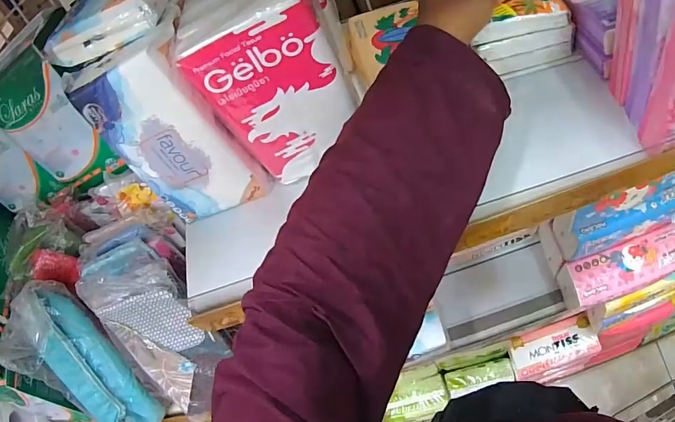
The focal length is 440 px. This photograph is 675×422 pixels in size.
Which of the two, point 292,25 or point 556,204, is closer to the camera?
point 292,25

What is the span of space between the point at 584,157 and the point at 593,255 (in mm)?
341

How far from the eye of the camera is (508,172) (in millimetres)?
331

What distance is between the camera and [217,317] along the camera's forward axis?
14.42 inches

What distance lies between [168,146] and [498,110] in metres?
0.256

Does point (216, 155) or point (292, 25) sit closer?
point (292, 25)

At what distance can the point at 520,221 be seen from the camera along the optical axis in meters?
0.321

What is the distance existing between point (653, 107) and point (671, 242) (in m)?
0.405

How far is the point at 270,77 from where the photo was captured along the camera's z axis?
0.952 ft

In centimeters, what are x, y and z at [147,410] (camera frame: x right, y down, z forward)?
(-30.8, 30.2, 58.1)

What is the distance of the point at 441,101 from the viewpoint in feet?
0.921

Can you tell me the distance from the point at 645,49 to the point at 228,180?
1.169ft

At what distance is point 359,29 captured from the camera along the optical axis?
1.498 ft

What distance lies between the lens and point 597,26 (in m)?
0.308

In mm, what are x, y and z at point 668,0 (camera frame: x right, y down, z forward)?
(208, -140, 197)

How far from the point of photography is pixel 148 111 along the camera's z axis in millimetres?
297

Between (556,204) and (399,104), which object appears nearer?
(399,104)

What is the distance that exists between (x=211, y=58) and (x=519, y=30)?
0.258m

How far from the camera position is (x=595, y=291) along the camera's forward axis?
554mm

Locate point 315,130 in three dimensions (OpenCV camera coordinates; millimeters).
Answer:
(-18, -64, 347)

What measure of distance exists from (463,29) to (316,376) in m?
0.255
